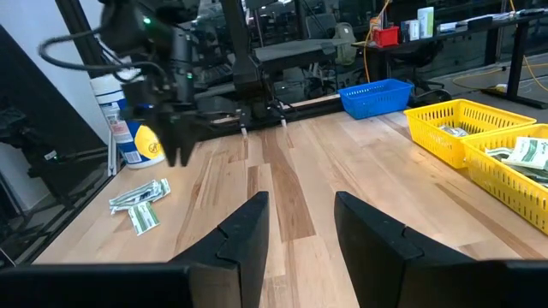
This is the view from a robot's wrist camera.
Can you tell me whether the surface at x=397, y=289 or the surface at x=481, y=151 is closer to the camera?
The surface at x=397, y=289.
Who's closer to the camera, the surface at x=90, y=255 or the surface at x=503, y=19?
The surface at x=90, y=255.
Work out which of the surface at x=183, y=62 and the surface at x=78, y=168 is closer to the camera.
The surface at x=183, y=62.
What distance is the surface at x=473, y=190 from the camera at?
35.9cm.
